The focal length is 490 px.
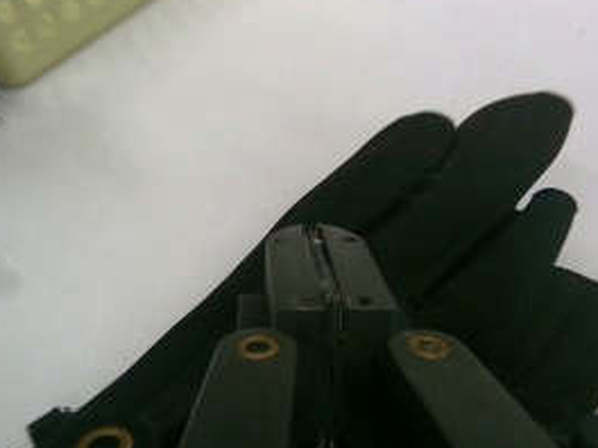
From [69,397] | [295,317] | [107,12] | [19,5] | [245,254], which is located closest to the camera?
[295,317]

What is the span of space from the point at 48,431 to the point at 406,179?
6.00 inches

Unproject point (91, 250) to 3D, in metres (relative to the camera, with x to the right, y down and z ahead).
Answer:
(-0.081, 0.010, 0.187)

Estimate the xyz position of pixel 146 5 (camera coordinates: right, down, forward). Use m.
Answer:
(-0.087, -0.123, 0.276)

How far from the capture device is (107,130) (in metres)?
0.223

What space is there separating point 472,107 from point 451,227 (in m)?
0.072

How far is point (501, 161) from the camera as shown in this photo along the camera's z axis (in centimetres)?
19.6

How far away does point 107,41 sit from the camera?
259 millimetres

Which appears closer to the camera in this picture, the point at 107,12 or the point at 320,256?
the point at 320,256

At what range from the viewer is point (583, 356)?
144 mm

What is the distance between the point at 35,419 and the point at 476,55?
24.1 cm

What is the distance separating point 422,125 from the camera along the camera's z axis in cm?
21.1

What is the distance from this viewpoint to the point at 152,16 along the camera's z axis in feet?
0.885

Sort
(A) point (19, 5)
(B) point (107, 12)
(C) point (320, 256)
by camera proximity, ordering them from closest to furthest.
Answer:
(C) point (320, 256) → (A) point (19, 5) → (B) point (107, 12)

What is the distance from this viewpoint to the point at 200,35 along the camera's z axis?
0.849ft

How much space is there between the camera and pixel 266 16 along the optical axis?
0.872 ft

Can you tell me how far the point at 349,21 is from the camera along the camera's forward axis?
10.27 inches

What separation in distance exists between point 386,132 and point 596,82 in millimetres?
102

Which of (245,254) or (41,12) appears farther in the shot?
(41,12)

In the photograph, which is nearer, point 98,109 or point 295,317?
point 295,317

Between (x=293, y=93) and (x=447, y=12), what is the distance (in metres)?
0.098

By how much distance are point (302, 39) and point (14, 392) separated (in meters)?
0.204

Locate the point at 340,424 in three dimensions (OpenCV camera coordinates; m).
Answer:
(0.007, 0.033, 0.080)
